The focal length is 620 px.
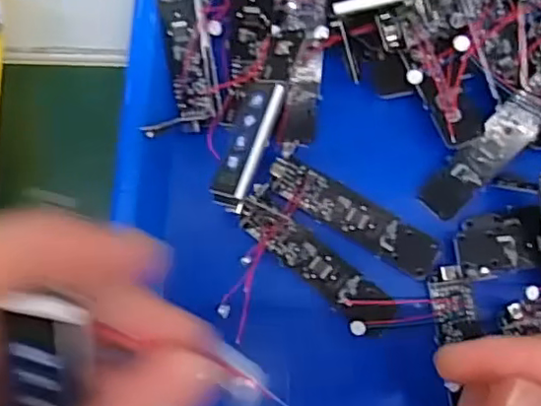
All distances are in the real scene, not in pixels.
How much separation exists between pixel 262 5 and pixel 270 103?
46 mm

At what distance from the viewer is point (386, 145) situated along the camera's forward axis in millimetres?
286

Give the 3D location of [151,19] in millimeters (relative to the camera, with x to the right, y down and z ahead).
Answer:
(-52, -81, 269)

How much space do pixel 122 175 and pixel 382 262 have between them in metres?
0.118

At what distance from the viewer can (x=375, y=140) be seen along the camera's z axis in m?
0.287

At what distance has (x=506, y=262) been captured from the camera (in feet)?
0.877

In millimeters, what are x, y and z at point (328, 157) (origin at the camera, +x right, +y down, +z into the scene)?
(27, -21, 288)

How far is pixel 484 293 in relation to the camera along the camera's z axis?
286 millimetres

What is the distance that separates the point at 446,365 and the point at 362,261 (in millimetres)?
89

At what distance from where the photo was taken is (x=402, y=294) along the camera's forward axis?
0.268 m

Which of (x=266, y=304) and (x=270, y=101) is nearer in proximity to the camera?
(x=270, y=101)

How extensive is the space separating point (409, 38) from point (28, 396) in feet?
0.672

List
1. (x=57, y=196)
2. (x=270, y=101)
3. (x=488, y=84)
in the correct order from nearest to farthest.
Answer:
1. (x=270, y=101)
2. (x=488, y=84)
3. (x=57, y=196)

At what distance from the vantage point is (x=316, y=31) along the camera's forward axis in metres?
0.278

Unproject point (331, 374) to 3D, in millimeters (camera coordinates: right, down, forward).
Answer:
(26, 74, 268)

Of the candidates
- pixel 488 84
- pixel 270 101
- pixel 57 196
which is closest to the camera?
pixel 270 101

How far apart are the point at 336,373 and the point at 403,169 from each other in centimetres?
9.6

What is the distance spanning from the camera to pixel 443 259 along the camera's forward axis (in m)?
0.268

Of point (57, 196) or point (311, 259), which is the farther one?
point (57, 196)

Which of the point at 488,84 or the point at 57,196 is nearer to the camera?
the point at 488,84

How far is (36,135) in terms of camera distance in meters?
0.324

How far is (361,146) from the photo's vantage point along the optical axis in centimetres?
28.7

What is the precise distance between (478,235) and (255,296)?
0.329 feet
